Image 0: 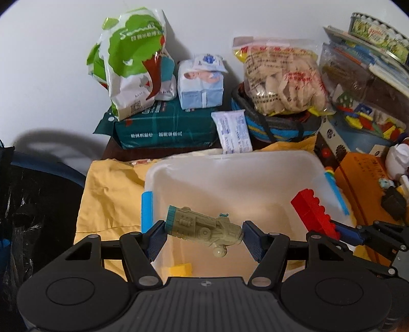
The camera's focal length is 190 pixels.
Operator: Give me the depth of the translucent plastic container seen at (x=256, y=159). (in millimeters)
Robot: 279
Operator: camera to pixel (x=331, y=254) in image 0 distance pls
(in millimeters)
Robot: 72
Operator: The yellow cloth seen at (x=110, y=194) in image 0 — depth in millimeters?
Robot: 380
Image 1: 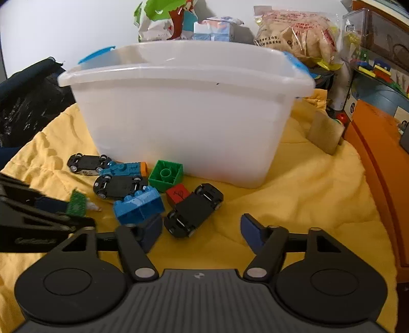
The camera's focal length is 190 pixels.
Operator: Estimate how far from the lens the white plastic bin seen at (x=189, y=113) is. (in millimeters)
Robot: 168
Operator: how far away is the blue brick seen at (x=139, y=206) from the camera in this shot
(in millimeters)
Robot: 176
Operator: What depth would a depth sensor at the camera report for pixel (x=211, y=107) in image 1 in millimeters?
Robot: 159
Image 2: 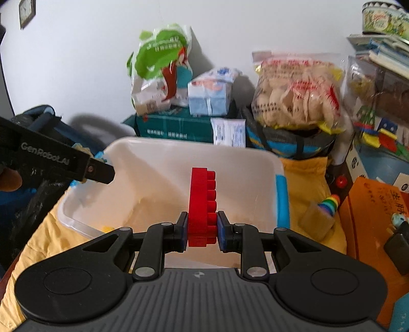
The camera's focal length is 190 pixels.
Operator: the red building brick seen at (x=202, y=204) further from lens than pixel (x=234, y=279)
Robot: yes
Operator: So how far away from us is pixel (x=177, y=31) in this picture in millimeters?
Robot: 472
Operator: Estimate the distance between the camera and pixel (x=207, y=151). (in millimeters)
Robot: 282
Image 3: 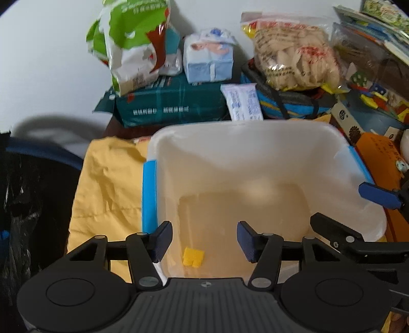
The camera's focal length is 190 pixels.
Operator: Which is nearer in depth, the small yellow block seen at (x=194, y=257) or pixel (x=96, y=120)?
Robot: small yellow block seen at (x=194, y=257)
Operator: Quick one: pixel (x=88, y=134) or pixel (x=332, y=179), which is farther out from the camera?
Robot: pixel (x=88, y=134)
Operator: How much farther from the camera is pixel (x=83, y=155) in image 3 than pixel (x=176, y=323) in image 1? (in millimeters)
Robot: 773
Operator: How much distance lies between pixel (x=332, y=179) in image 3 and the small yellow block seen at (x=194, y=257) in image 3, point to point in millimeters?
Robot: 247
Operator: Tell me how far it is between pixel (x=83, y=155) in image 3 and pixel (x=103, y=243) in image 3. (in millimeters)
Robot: 926
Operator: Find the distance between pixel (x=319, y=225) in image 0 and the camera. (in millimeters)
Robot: 174
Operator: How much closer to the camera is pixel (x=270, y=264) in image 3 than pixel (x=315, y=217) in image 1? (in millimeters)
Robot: 105
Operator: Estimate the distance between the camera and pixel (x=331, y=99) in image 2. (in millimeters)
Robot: 312
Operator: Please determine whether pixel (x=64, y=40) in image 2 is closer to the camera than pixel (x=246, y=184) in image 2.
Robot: no
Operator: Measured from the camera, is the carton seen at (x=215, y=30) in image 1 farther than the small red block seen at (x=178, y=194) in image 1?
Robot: yes
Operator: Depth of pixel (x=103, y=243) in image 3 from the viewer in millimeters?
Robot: 84
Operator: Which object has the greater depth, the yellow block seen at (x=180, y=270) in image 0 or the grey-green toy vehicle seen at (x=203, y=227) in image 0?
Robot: yellow block
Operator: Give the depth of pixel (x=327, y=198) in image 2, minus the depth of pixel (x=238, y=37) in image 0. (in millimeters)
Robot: -98
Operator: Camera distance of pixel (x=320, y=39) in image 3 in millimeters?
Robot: 304
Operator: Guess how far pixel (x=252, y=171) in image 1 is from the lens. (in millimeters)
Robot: 205
